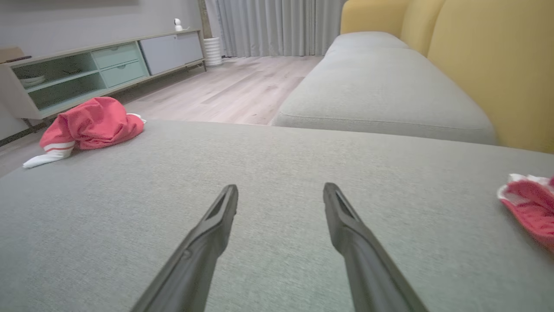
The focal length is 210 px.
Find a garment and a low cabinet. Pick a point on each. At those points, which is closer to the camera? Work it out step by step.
Garment: at (93, 123), depth ≈ 39.7 cm
Low cabinet: at (86, 69), depth ≈ 170.1 cm
Comparison: 39.7 < 170.1
Closer to the camera: garment
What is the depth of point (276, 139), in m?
0.375
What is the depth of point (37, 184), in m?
0.326
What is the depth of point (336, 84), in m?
0.665
